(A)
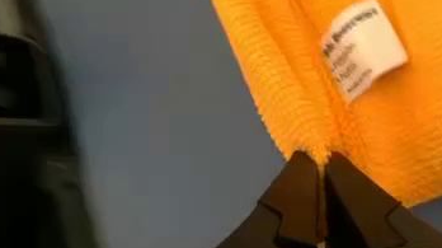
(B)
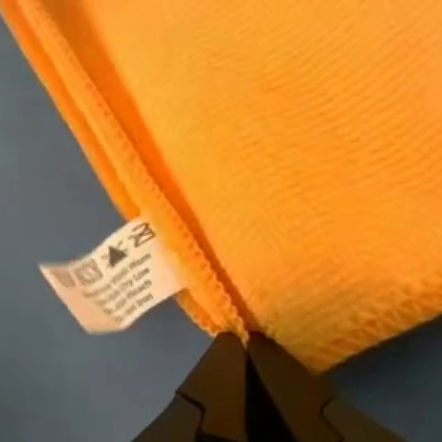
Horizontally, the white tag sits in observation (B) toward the left.
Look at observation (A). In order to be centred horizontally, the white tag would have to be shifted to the left.
